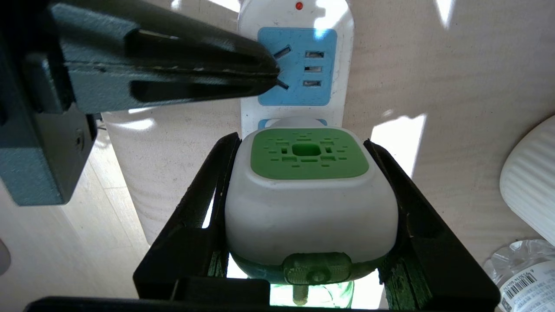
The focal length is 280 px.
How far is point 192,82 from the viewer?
0.111 m

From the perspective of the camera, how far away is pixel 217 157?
0.103 m

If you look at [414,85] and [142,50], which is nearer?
[142,50]

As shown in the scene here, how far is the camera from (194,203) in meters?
0.084

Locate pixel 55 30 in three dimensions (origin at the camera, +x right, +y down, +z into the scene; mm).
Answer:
(-71, -41, 89)

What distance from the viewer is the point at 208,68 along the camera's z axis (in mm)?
112

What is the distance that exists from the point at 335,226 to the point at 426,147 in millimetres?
142

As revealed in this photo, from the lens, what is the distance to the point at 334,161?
0.088 meters

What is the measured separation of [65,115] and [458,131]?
21.6 cm

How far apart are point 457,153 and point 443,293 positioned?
0.158 meters

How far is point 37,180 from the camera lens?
0.359 ft

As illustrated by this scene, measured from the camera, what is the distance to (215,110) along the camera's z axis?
6.29 inches

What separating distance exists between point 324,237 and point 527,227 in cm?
24.9

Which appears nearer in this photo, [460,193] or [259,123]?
[259,123]

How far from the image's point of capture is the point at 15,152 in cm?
10.0

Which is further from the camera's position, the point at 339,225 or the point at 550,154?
the point at 550,154

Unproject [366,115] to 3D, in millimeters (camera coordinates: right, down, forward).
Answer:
(55, -26, 171)
